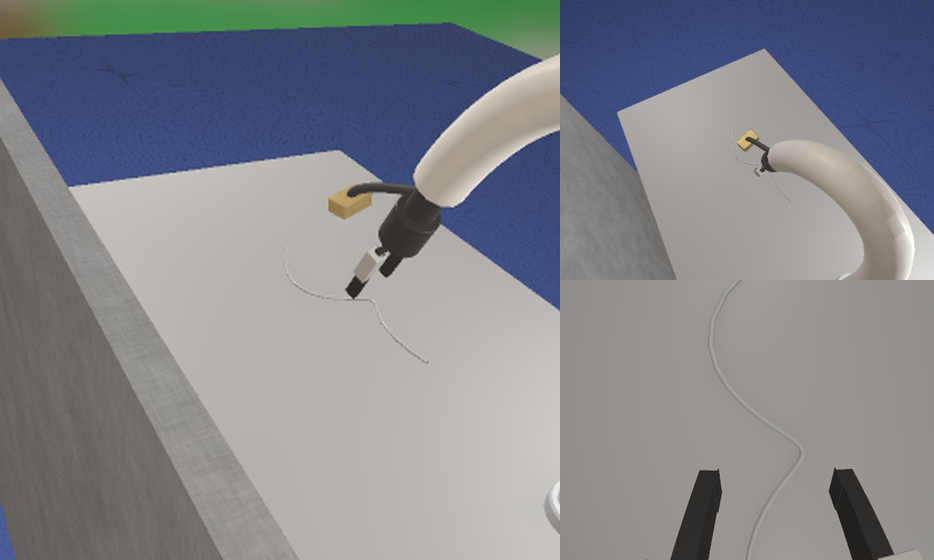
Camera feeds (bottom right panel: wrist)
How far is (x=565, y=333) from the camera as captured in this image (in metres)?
0.155

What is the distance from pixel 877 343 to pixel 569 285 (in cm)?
33.0

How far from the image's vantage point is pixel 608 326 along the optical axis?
6.31 inches

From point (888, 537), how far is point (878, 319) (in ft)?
0.799

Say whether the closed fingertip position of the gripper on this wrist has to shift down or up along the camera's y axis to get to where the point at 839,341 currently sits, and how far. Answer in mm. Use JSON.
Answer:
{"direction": "up", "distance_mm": 107}

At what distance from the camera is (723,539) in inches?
6.92

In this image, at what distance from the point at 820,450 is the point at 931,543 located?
25.8cm

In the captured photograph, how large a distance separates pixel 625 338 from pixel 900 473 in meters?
0.298

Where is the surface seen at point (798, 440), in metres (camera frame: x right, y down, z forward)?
(0.042, 0.017, 0.176)

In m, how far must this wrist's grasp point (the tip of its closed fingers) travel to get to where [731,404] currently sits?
0.075

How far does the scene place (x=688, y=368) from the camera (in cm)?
16.9

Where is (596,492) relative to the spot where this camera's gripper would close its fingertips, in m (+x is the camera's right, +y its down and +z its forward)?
(-0.157, 0.031, 0.042)

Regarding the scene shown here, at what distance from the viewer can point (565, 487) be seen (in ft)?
0.525

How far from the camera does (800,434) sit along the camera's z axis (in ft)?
0.586

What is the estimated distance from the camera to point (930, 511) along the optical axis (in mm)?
200

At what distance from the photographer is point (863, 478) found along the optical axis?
0.186 m

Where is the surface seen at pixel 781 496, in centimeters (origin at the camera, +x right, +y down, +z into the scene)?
(2.9, 6.6, 17.9)

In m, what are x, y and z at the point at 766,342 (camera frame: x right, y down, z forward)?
(0.016, -0.064, 0.174)

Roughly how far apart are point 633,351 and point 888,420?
0.800ft

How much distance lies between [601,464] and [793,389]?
18.0 centimetres

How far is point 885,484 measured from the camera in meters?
0.189
